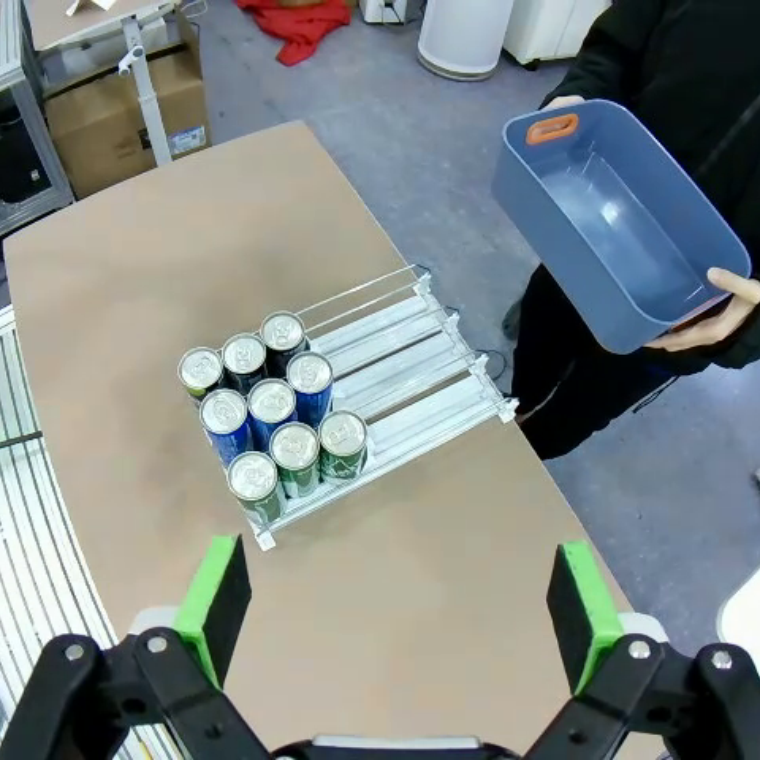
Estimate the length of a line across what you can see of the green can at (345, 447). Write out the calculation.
Physical span ~ 4.8 cm
Edges: (320, 447), (366, 447)
Apparent span = 366 - 320 = 46 px
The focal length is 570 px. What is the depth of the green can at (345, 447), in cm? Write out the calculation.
Depth = focal length * physical span / apparent span = 570 * 4.8 / 46 = 59.5 cm
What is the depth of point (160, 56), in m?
1.766
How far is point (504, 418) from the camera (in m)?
0.767
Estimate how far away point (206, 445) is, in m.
0.716
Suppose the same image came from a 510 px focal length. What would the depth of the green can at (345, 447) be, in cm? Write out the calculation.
Depth = focal length * physical span / apparent span = 510 * 4.8 / 46 = 53.2 cm
